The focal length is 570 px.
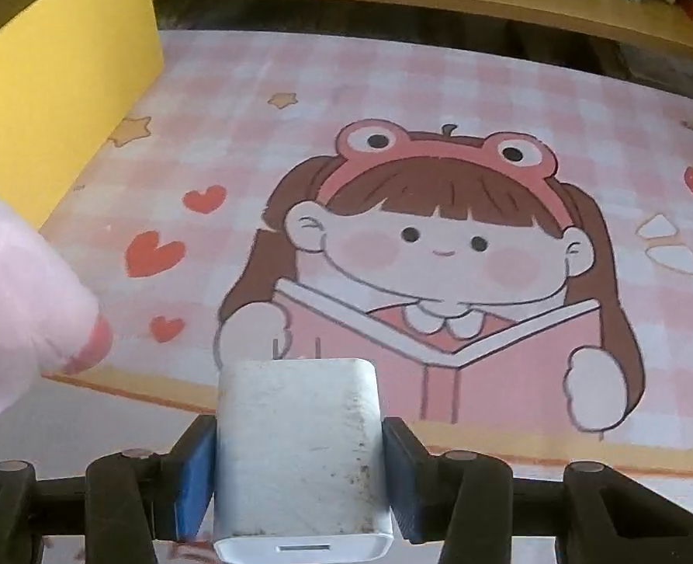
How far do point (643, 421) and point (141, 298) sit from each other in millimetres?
252

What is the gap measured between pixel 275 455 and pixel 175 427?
0.126 meters

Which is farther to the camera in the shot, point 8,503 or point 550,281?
point 550,281

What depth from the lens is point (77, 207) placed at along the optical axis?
324 millimetres

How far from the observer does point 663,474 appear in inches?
8.70

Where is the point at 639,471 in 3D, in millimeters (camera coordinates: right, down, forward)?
(131, 82, 223)

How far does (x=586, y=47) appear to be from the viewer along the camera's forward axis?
0.579 meters

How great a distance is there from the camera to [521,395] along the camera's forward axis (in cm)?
24.9

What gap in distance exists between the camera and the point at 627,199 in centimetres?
33.3

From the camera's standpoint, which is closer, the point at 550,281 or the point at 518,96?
the point at 550,281

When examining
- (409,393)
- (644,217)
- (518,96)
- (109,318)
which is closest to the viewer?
(409,393)

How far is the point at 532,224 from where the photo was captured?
1.041 feet

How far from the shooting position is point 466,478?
9.2 cm

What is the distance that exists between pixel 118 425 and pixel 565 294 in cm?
22.6

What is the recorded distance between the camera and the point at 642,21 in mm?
431

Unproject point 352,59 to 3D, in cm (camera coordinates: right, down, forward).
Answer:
(0.7, -17.4, 43.2)

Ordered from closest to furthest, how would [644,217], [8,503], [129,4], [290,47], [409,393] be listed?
[8,503] < [409,393] < [644,217] < [129,4] < [290,47]

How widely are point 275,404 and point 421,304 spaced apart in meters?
0.155

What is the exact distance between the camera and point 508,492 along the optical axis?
0.086m

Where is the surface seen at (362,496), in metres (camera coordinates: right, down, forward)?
(0.004, 0.047, 0.122)

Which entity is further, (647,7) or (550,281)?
(647,7)

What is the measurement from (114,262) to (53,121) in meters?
0.099

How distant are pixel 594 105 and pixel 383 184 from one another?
19.8 cm
